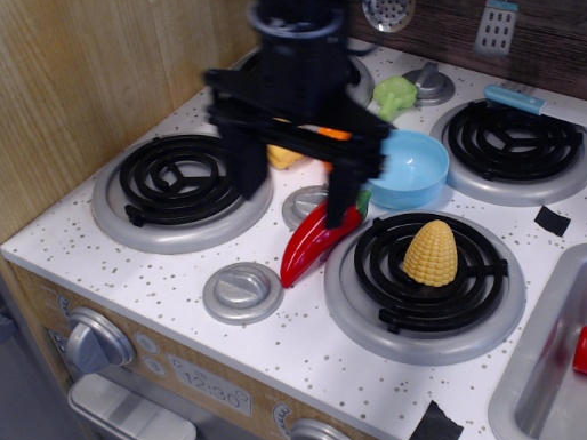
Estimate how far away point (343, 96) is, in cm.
35.1
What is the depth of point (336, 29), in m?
0.313
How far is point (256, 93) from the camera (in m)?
0.348
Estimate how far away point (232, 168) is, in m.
0.375
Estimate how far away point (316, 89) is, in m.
0.329
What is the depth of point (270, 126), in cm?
36.0
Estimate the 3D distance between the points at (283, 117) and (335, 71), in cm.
3.5
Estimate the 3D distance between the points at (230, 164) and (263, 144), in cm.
2.5
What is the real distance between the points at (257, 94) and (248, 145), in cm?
3.4
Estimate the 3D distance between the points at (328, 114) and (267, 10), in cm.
5.7
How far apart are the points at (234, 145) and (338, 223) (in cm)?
6.8
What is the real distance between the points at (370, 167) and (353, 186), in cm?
1.3
